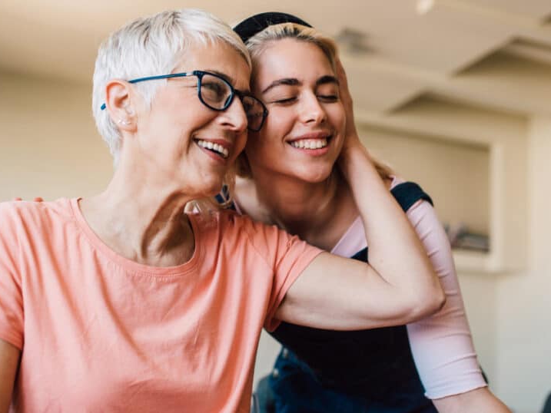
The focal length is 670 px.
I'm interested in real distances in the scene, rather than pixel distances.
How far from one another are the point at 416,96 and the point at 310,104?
3.83 metres

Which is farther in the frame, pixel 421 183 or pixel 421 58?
pixel 421 183

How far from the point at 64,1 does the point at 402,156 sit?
2.88 meters

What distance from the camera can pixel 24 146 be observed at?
479 centimetres

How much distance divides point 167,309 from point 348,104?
0.67 meters

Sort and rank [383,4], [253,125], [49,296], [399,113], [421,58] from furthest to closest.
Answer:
[399,113] → [421,58] → [383,4] → [253,125] → [49,296]

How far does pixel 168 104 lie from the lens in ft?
3.72

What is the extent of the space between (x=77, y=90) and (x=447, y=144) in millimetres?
3005

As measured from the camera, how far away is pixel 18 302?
101 cm

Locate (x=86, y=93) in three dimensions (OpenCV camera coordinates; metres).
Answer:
(-1.41, -0.84, 4.99)

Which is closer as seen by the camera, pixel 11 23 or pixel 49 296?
pixel 49 296

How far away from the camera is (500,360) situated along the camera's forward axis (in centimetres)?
536

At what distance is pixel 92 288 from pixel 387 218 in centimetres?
56

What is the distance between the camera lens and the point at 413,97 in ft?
16.5

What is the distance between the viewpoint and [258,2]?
367 cm

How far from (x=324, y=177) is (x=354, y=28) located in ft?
8.67

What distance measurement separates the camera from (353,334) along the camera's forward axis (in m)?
1.40

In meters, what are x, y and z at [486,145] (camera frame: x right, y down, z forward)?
(1.72, -0.50, 5.44)

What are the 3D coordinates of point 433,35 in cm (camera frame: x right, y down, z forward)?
(92, -100, 389)

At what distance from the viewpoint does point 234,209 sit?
1.56m

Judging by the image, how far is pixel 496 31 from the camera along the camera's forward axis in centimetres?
377

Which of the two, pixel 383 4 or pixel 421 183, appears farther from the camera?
pixel 421 183

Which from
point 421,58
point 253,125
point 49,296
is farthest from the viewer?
point 421,58
